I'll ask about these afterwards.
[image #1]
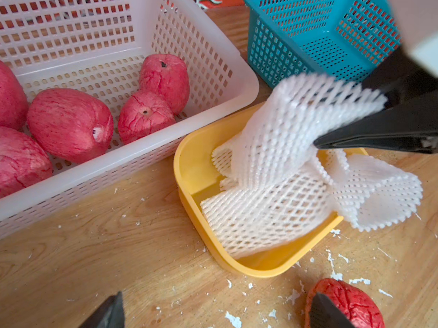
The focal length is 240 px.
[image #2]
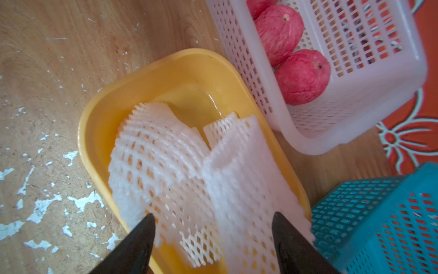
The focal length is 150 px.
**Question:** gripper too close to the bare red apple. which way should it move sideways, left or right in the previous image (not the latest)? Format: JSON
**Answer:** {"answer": "right"}

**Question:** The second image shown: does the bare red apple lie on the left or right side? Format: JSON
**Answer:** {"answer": "right"}

